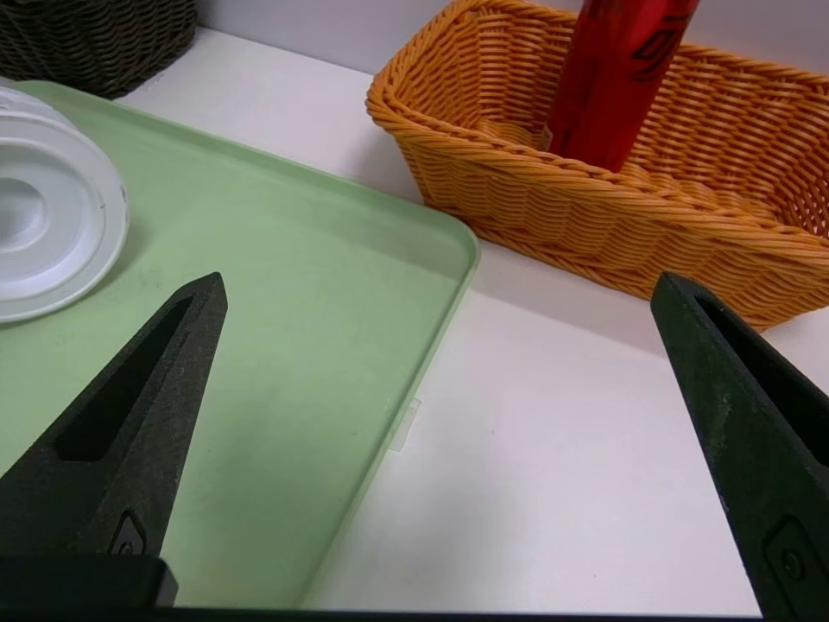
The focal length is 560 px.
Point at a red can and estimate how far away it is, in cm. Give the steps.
Location: (612, 79)
Endpoints: (566, 57), (658, 87)
Apparent span = √((658 - 566)² + (87 - 57)²) = 97 px
True span ≈ 5.3 cm
Distance = focal length × true span / apparent span = 560 × 5.3 / 97 = 30.6 cm
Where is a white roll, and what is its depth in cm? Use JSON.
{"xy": [3, 217], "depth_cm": 25.8}
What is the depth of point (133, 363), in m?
0.089
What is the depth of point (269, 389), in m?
0.275
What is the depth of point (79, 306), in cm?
30.0
